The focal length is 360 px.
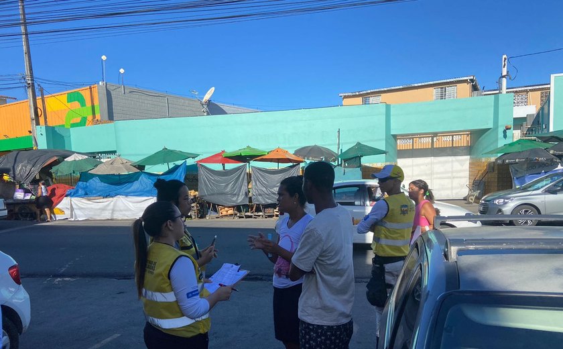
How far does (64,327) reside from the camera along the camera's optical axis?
4.48 m

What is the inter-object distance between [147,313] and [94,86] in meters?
25.5

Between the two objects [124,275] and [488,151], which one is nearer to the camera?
[124,275]

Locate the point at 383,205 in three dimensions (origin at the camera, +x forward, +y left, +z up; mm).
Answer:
(3535, -1010, -310)

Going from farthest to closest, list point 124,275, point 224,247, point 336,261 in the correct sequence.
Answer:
point 224,247
point 124,275
point 336,261

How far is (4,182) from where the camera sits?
16.9 meters

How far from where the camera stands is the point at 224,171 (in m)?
14.5

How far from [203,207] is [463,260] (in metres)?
14.2

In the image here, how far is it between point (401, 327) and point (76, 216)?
16.4 meters

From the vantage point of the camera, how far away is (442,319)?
135cm

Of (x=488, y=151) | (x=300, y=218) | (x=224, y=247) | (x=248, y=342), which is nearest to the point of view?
(x=300, y=218)

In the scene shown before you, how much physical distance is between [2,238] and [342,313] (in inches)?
504

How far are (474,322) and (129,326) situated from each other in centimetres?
426

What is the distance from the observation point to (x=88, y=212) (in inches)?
597

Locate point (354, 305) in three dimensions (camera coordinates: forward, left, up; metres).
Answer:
(4.86, -1.00, -1.79)

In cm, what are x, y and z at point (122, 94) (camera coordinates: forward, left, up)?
(2597, 1163, 585)

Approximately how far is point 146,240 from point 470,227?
207cm

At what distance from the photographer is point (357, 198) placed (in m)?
8.20

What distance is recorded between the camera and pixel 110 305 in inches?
206

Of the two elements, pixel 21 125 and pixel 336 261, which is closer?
pixel 336 261

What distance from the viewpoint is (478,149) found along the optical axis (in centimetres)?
1655

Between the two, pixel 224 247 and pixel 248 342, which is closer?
pixel 248 342

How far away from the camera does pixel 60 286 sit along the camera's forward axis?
6207mm
